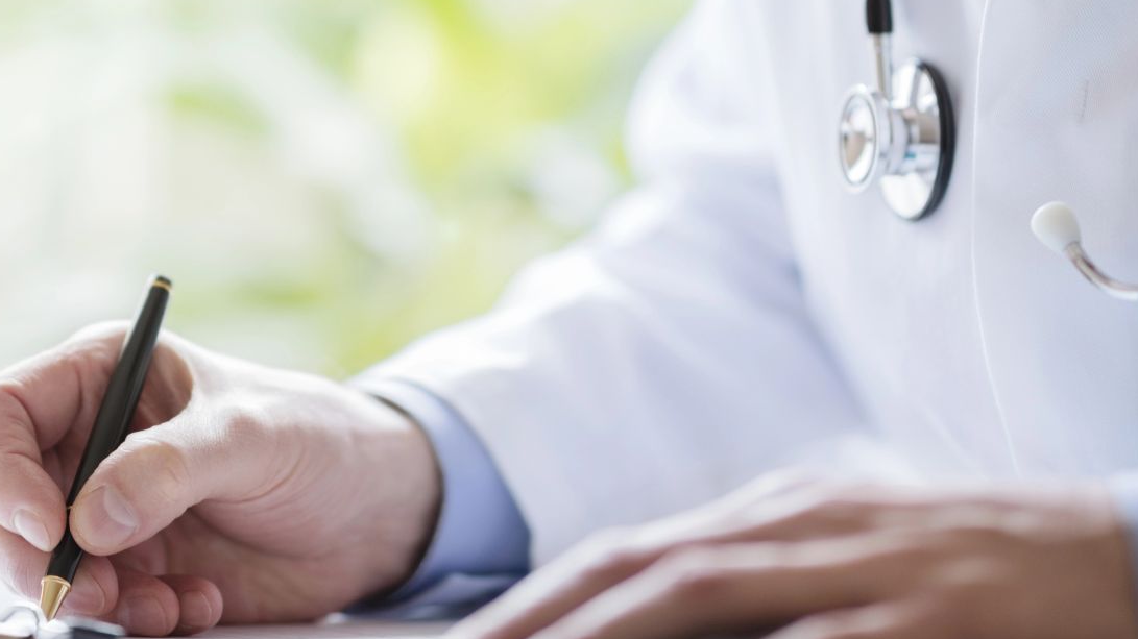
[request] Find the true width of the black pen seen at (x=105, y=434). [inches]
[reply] ~0.4 in.
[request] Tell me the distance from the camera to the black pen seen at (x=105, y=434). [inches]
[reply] ~33.5 in.
